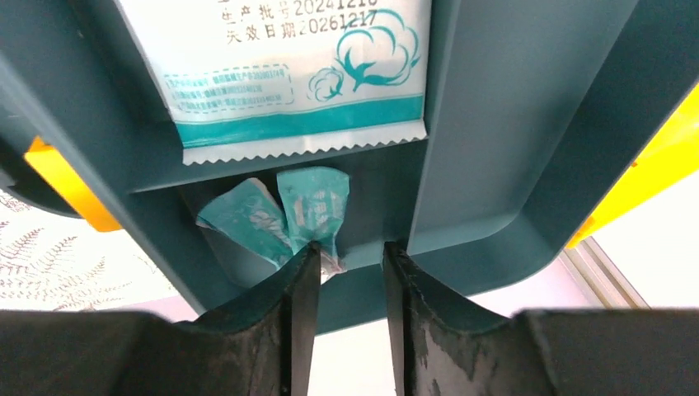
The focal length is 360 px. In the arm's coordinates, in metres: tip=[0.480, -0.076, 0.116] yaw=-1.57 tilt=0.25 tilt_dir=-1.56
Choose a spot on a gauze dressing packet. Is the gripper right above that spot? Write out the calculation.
Gauze dressing packet: pixel (289, 76)
Going straight down, the gripper lands at: (348, 238)
Offset right in the image ≈ -0.015 m
Offset up in the image ≈ 0.086 m
Image right, in the arm's axes = (cos(yaw), sin(yaw)) = (cos(-1.57), sin(-1.57)) = (0.001, -1.000)
Image up, in the arm's axes = (-sin(yaw), cos(yaw)) = (1.000, 0.001)
Move = offset right * image right + offset up * image up = -0.015 * (0.001, -1.000) + 0.086 * (1.000, 0.001) = (0.086, 0.015) m
Target = tip + move = (0.480, -0.076) + (0.086, 0.015) = (0.566, -0.061) m
Length of the move = sqrt(0.086^2 + 0.015^2) = 0.087 m
Lined up (within 0.02 m)? 0.087 >= 0.02, so no
